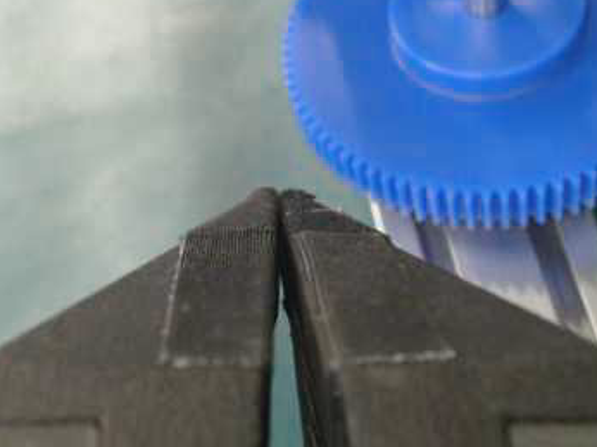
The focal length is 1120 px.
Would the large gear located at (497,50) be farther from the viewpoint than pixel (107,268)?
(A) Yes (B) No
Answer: B
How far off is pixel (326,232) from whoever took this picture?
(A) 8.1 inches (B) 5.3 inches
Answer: B
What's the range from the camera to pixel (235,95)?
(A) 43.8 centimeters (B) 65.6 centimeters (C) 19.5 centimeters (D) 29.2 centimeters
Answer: A
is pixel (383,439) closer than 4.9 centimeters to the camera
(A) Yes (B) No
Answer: B
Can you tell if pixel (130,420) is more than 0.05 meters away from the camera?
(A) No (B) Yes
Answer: B
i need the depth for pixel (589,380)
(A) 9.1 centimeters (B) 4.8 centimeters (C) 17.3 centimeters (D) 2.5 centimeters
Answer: A
